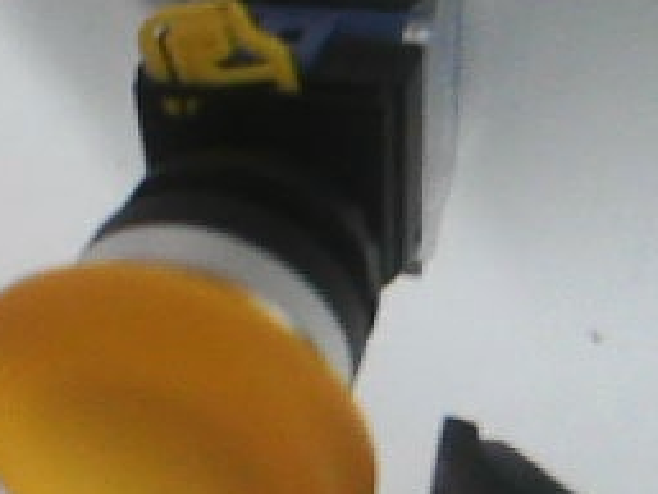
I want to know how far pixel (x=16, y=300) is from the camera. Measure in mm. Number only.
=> 95
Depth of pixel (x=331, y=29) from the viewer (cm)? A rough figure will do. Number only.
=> 13
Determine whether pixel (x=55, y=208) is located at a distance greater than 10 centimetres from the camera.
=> Yes.
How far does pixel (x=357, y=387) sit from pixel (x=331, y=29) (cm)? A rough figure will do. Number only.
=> 8
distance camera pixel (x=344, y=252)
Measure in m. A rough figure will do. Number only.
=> 0.11
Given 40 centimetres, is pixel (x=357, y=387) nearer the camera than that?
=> Yes.
